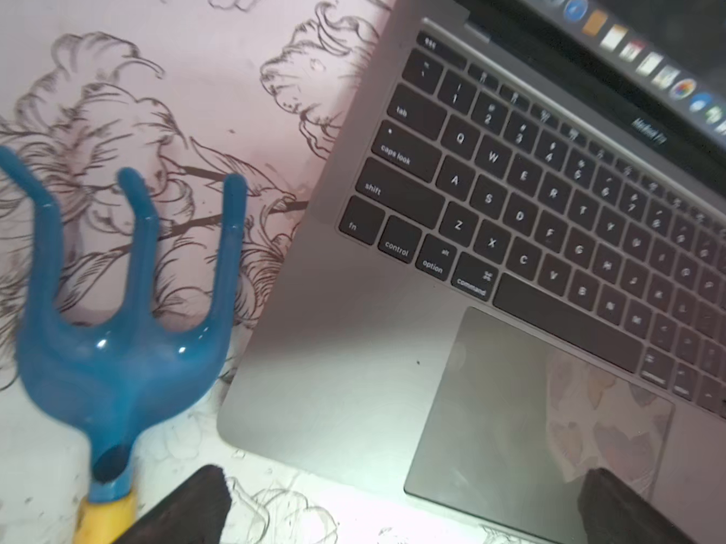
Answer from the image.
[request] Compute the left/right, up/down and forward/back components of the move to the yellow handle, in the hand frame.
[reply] Go 109 millimeters left, 43 millimeters down and 19 millimeters forward.
